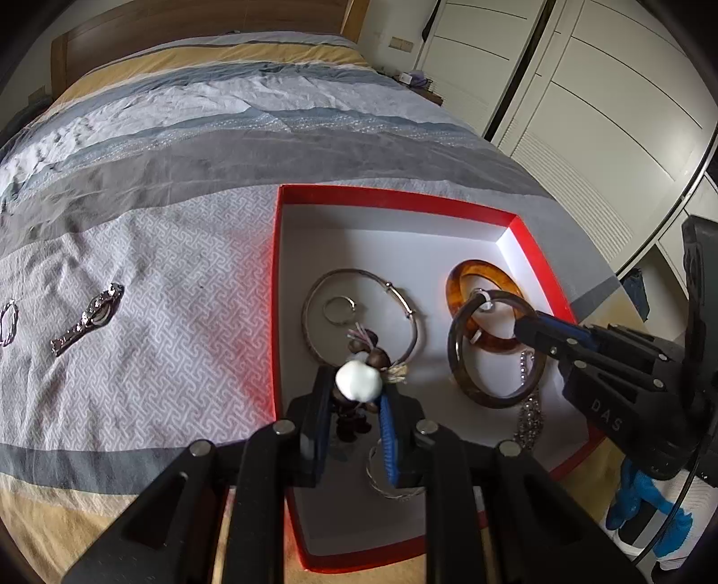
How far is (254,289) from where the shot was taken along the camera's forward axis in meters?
0.155

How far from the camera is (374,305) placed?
17.1 cm

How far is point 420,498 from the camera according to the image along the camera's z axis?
114 millimetres

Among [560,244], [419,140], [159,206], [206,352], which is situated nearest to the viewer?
[206,352]

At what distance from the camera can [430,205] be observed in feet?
0.639

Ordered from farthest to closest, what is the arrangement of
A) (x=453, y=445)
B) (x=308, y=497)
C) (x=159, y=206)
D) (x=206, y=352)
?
(x=159, y=206) → (x=206, y=352) → (x=308, y=497) → (x=453, y=445)

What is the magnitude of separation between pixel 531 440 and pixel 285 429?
16.4 centimetres

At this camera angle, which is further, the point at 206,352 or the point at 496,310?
the point at 496,310

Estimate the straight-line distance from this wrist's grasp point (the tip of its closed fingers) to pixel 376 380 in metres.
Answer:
0.037

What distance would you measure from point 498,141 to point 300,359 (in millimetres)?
1473

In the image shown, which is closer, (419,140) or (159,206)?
(159,206)

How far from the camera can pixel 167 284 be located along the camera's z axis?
14.3 centimetres

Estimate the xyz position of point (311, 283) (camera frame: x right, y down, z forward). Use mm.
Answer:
(-27, -12, 168)

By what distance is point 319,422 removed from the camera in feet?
0.253

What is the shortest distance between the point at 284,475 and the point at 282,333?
9.1 centimetres

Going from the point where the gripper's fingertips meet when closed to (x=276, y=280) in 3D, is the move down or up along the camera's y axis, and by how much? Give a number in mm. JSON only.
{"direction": "up", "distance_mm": 45}

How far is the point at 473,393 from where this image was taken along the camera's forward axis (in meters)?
0.145

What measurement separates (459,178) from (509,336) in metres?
0.214

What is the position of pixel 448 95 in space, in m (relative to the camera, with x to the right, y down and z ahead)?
(0.556, -1.236, 1.231)

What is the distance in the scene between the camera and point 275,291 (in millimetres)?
122

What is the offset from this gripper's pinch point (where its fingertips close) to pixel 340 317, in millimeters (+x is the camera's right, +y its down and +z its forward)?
(-8, -26, 30)

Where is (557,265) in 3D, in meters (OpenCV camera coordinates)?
(0.234, -0.043, 0.255)

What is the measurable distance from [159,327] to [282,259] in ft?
0.288

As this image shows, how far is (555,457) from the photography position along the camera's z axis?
13.6 cm

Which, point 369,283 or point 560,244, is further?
point 560,244

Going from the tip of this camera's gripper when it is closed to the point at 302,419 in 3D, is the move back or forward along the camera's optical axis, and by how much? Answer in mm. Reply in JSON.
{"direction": "back", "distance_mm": 51}

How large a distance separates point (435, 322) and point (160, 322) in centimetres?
17.1
